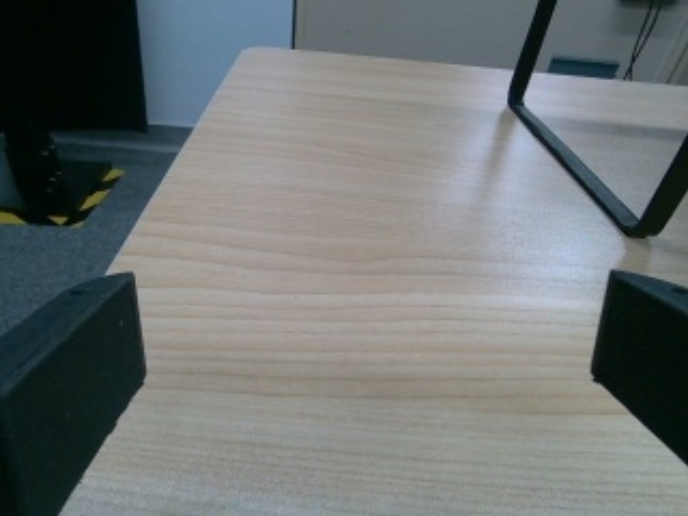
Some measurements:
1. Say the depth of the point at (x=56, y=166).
approx. 123.2 centimetres
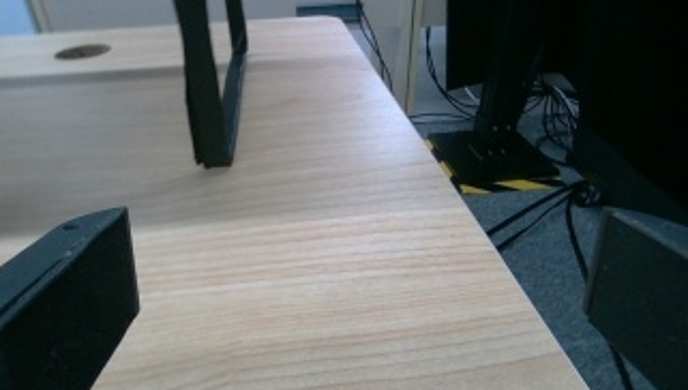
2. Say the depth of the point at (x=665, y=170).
approx. 104.7 centimetres
